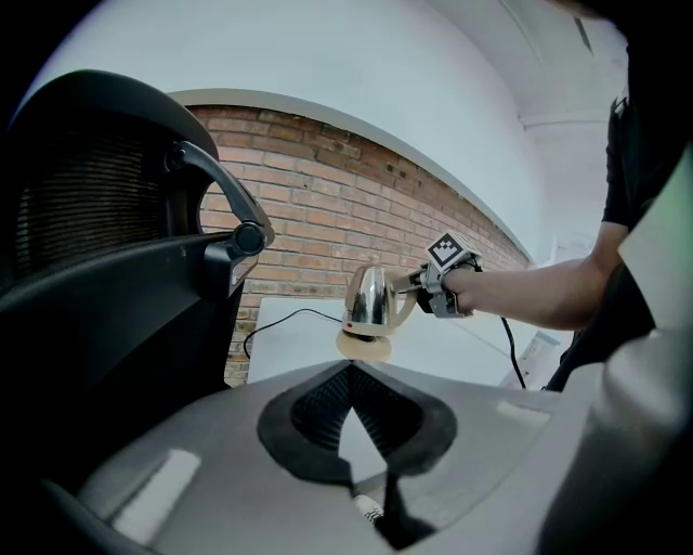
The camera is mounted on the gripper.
Input: Along the viewing direction, how far away is pixel (302,230)? Use inches. Return JSON.
Output: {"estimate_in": 23.2}
Input: Guess how far the kettle near (368,298) is from the lens. Use inches. Return JSON.
Output: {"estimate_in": 15.0}
Input: ok so pixel (500,285) and pixel (324,304), which one is further away from the camera in this shot
Return JSON.
Output: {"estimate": "pixel (324,304)"}
Input: Checking: how far is pixel (248,172) from my camera right now? Use inches. Return JSON.
Output: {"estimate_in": 18.0}
Input: Now find how far pixel (312,295) is from the kettle near (368,298). Use inches. Return JSON.
Output: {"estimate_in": 14.2}
Input: what depth is pixel (340,319) at
Use inches. Return JSON.
Output: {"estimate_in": 22.1}
Input: Depth estimate for pixel (312,295), please. Use inches. Return JSON.
Output: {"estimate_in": 26.6}
